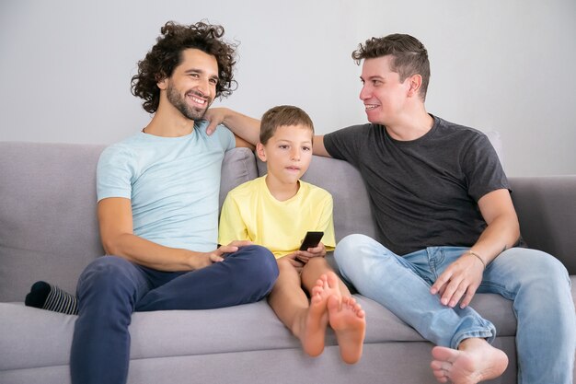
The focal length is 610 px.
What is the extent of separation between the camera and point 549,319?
1522 millimetres

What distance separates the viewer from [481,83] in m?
3.03

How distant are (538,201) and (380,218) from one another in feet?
1.85

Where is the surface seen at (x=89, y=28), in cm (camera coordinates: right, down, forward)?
(-84, -70, 261)

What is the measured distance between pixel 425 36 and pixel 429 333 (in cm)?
181

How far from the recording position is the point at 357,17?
2.89 m

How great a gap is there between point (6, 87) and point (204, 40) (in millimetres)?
960

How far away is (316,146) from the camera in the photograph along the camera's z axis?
2285 millimetres

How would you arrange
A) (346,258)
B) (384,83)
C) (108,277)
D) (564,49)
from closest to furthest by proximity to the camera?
(108,277), (346,258), (384,83), (564,49)

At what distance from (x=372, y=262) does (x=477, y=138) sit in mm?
602

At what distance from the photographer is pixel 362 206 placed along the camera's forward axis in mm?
2203

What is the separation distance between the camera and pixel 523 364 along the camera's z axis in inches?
61.3

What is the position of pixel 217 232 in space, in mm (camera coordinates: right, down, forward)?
(-231, 133, 2020)

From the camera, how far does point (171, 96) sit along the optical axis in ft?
6.93

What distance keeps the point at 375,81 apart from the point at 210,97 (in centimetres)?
58

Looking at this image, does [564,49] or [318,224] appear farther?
[564,49]

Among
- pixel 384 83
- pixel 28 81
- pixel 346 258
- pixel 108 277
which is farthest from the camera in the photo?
pixel 28 81

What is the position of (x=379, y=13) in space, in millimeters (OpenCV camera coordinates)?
(434, -847, 2914)

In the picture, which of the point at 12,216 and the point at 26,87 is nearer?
the point at 12,216

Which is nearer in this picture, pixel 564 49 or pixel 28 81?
pixel 28 81

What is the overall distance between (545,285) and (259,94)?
159 cm

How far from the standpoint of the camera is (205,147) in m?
2.12

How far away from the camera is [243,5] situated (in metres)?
2.76
